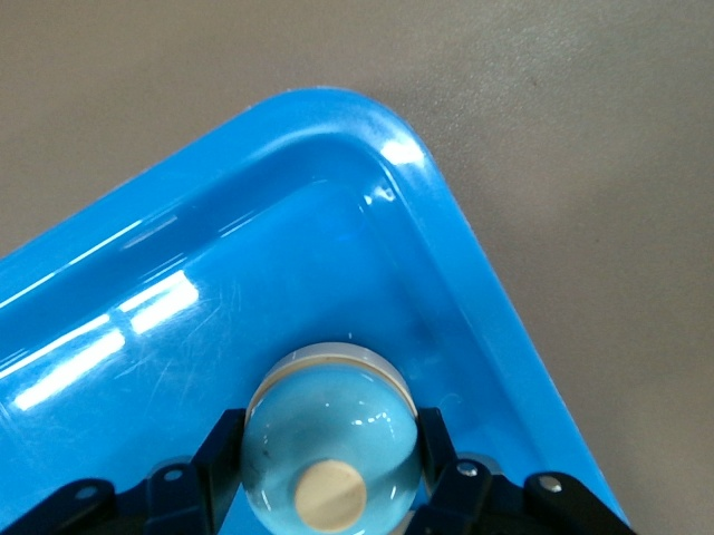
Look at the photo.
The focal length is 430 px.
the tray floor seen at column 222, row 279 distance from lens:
6.2 inches
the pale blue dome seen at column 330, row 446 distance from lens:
4.7 inches
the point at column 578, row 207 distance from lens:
6.2 inches
